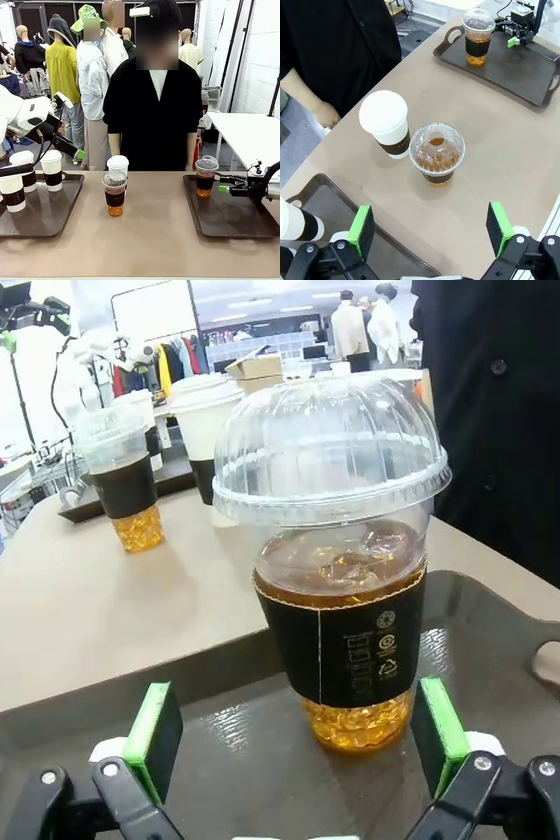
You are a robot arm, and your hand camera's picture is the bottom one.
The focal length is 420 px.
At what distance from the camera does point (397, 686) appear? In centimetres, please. Depth: 18cm.
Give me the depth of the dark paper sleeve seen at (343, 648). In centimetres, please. Depth: 16cm.
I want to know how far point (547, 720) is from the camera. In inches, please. Looks like 8in.
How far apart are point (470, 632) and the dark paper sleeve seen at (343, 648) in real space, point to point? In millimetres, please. The distance is about 157mm.
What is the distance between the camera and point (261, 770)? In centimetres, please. The camera is 21cm from point (261, 770).
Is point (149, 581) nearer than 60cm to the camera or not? Yep.
